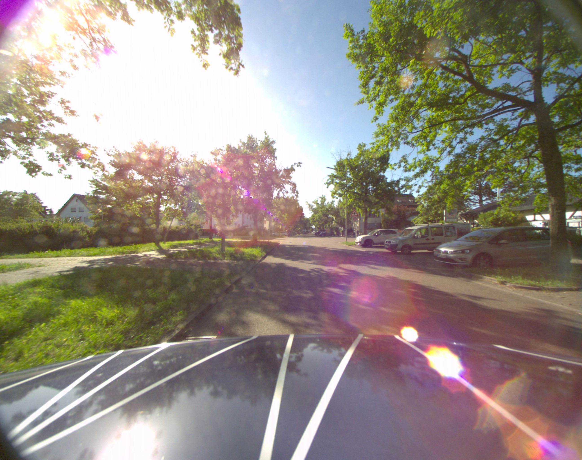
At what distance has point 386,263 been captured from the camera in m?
10.4

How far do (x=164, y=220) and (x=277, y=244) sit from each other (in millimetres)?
14063

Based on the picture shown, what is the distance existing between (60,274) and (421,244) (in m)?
16.8

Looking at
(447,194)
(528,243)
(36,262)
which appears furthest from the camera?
(36,262)

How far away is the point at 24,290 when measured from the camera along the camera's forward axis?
4840mm

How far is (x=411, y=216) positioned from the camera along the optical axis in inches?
1542

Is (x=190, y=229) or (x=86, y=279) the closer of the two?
(x=86, y=279)

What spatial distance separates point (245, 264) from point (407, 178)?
936 cm

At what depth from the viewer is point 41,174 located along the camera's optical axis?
29.6 feet

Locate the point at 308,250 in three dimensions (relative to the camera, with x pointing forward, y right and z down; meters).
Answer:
(16.28, 1.29, 1.47)

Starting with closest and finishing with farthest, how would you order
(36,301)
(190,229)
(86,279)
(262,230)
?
(36,301), (86,279), (190,229), (262,230)

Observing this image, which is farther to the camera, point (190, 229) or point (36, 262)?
point (190, 229)

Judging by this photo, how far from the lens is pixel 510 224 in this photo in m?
17.3

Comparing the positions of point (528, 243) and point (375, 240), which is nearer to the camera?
point (528, 243)

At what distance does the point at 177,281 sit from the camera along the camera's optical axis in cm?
605

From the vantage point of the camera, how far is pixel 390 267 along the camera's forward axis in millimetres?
9038

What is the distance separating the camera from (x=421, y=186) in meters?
10.6

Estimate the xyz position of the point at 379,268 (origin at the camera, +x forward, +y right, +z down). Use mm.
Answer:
(8872, 3777, 1550)

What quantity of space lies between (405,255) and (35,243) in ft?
87.0

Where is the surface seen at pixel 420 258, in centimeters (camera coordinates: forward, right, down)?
(1171, 733, 149)

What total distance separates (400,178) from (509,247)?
13623 mm

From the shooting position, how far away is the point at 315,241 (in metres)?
28.6

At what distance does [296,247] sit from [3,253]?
20.8 metres
